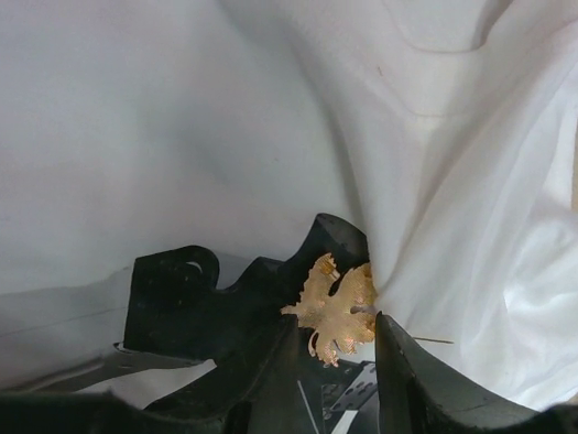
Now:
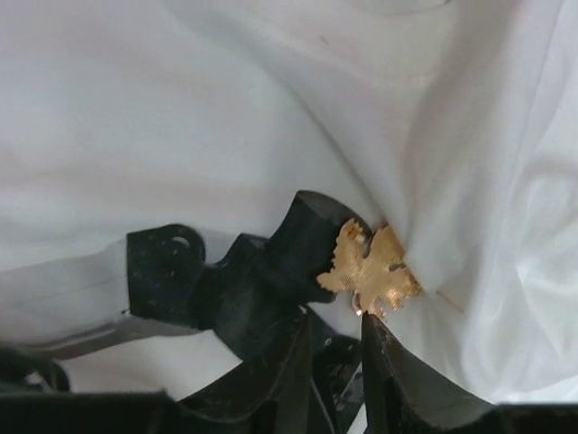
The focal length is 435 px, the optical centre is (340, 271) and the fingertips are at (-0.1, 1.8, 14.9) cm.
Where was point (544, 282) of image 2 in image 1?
[528, 304]
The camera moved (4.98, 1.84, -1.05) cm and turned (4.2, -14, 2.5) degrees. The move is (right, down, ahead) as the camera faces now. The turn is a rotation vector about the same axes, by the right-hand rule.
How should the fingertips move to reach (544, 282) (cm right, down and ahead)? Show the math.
Match in image 1: (528, 304)
Lens distortion: small
Corrected for the turn = (528, 304) rotated by (-4.2, 14, -2.5) degrees = (677, 332)
Disparity in x = 677 - 544 = 133 px
Pixels from centre = 677 - 340 = 337 px
Depth = (focal length * move right - pixels from centre * move ahead) / disparity = (435 * 4.98 - 337 * (-1.05)) / 133 = (2166.3 - (-353.85)) / 133 = 2520.15 / 133 = 18.9 cm
Right of the camera = (x - centre x) * depth / focal length = (544 - 340) * 18.9 / 435 = 8.9 cm
Down from the camera = (y - centre y) * depth / focal length = (282 - 271) * 18.9 / 435 = 0.5 cm
From the fingertips = (right, down, depth) - fingertips = (8.9, 0.5, 18.9) - (-0.1, 1.8, 14.9) = (9.0, -1.3, 4.0) cm
Would the fingertips close on that exact spot? no
